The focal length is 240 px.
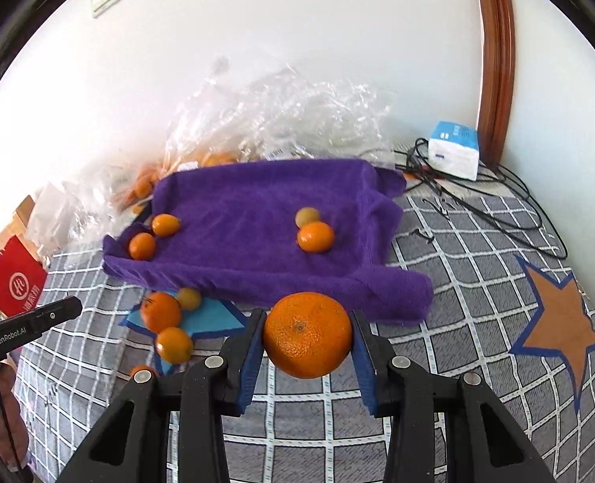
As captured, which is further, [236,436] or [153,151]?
[153,151]

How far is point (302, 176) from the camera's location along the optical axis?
34.0cm

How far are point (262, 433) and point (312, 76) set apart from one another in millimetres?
515

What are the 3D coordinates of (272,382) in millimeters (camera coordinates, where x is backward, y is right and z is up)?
(-166, -20, -109)

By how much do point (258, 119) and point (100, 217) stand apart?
0.352 meters

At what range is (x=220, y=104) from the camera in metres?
0.385

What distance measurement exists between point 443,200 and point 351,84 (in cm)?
22.5

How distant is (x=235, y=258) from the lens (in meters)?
0.261

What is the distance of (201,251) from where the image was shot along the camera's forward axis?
0.909ft

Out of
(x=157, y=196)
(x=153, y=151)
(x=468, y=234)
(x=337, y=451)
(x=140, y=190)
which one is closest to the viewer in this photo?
(x=337, y=451)

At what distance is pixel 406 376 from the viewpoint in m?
0.064

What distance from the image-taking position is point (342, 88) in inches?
12.72

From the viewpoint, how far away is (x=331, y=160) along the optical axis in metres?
0.325

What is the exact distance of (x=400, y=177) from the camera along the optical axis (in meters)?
0.305

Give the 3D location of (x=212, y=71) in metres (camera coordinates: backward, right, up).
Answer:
(-0.371, -0.167, 0.333)

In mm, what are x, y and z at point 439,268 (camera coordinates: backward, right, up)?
(-206, 137, -25)

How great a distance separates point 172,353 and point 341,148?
37.8cm

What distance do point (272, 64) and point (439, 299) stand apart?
0.457 metres

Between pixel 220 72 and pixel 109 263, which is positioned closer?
pixel 109 263

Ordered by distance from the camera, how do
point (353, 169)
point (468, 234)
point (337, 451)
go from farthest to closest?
1. point (353, 169)
2. point (468, 234)
3. point (337, 451)

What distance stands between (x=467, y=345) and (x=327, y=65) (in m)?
0.474

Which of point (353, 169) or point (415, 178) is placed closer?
point (353, 169)

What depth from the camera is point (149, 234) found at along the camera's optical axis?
285mm
